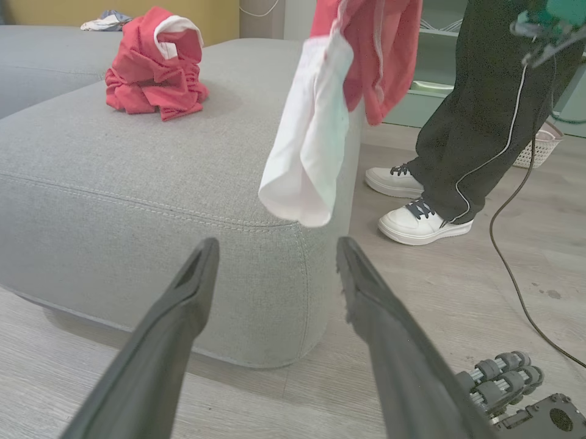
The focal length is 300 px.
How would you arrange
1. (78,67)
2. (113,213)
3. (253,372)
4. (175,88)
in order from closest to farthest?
(113,213), (175,88), (253,372), (78,67)

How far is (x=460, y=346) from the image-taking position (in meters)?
0.59

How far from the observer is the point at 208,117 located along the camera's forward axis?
1.312ft

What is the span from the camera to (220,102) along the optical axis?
441 millimetres

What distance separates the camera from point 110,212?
1.004 feet

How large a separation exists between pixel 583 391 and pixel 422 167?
592 millimetres

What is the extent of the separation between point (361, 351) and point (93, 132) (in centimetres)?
55.4

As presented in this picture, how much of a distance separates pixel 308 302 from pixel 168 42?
1.149 feet

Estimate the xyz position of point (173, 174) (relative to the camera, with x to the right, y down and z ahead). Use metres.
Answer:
(-0.130, -0.049, 0.317)

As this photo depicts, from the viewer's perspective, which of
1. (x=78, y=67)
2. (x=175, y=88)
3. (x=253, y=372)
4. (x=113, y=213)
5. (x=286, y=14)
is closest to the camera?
(x=113, y=213)

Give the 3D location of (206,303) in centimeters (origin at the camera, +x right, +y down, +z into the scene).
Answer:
(-2.7, 2.6, 9.2)

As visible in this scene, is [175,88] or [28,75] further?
[28,75]

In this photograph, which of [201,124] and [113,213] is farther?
[201,124]

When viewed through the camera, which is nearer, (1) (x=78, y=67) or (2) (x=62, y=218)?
(2) (x=62, y=218)

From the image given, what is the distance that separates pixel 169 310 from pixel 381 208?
2.962 ft

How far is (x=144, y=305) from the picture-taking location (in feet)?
1.19

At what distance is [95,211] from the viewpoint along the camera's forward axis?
0.31 m

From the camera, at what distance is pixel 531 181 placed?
3.717 ft

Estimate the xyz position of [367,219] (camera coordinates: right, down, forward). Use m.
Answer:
(0.215, 0.000, 0.876)

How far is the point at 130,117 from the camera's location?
38.6 centimetres

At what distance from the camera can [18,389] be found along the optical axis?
0.45m

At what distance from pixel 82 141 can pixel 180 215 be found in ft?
0.57

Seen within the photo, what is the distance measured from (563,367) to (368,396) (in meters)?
0.40
